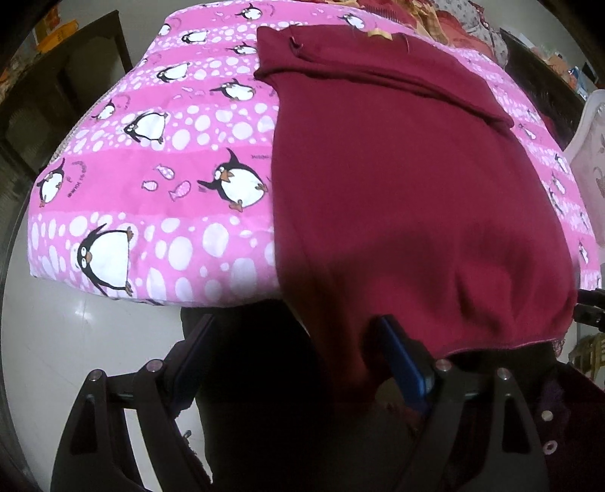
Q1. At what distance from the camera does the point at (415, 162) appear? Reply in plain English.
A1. Roughly 163 millimetres from the viewpoint.

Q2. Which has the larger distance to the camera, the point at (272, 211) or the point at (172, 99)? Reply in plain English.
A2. The point at (172, 99) is deeper.

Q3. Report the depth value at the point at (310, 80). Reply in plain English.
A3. Roughly 201 millimetres.

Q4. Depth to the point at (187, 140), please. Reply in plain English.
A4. That's 175 millimetres.

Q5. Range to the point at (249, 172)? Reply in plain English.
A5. Around 165 millimetres.

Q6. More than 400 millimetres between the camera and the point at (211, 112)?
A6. no

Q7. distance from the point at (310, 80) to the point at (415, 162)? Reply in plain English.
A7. Just about 146 millimetres.

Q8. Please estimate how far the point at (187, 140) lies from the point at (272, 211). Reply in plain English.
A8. Roughly 115 millimetres in a straight line.

